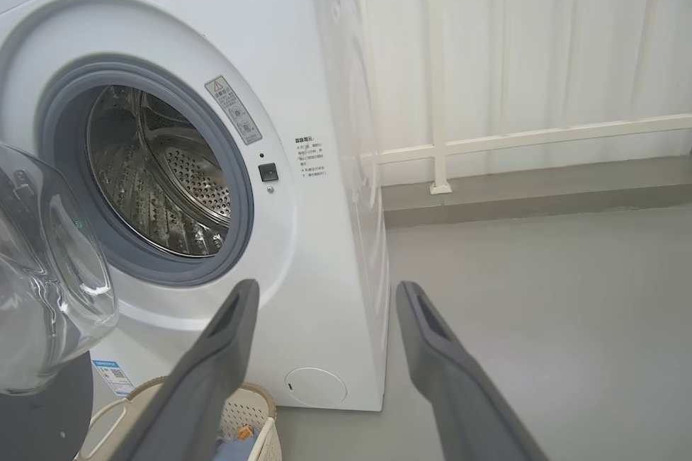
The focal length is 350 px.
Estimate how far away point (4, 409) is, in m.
0.257
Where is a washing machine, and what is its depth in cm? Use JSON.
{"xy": [180, 88], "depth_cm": 39.1}
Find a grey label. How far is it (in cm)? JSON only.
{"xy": [218, 86], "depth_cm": 38.2}
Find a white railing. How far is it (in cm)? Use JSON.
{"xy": [596, 129], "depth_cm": 100.6}
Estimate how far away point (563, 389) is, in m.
0.565
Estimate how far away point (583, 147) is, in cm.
111.5
